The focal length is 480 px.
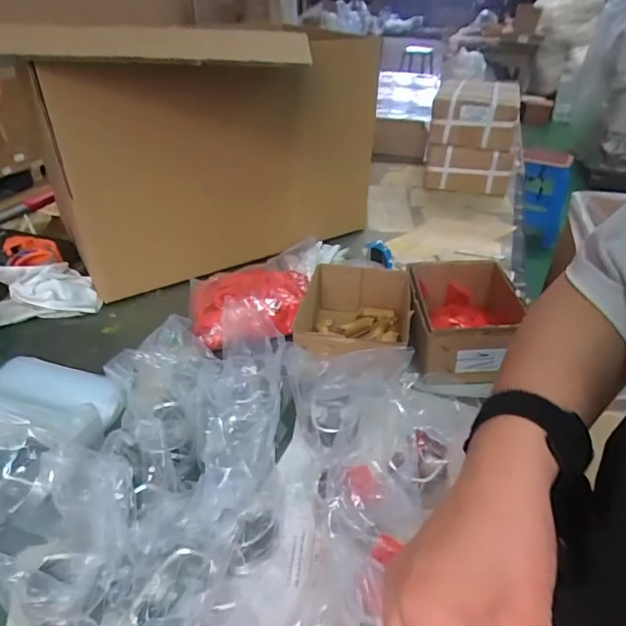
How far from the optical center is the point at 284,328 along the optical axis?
73.4cm

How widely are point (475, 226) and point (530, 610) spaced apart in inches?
39.20

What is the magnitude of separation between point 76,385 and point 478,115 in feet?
3.440

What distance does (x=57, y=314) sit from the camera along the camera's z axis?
0.798 metres

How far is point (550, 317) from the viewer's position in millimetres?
320

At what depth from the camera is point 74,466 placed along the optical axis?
1.596 feet

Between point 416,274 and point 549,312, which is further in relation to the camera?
point 416,274

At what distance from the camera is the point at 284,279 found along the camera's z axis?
787 mm

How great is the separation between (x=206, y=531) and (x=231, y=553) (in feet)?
0.100

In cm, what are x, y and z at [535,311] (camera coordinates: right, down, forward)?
(16.2, -0.1, 34.2)

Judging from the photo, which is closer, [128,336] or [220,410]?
[220,410]

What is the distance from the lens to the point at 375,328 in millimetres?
749

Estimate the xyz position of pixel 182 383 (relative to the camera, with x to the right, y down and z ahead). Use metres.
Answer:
(-0.154, 0.083, 0.568)

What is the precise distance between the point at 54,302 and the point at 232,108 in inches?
17.25

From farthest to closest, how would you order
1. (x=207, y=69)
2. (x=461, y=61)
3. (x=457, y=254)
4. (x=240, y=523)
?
(x=461, y=61) → (x=457, y=254) → (x=207, y=69) → (x=240, y=523)

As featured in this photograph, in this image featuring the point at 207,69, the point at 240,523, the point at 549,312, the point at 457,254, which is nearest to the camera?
the point at 549,312

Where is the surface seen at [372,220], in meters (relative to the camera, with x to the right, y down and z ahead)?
(0.148, -0.229, 1.167)

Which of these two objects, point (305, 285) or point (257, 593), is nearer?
point (257, 593)

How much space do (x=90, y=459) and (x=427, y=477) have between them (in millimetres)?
347

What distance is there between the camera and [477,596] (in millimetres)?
209

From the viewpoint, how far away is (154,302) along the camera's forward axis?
32.74 inches

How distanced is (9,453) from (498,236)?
38.34 inches

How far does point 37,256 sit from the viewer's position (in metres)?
0.911
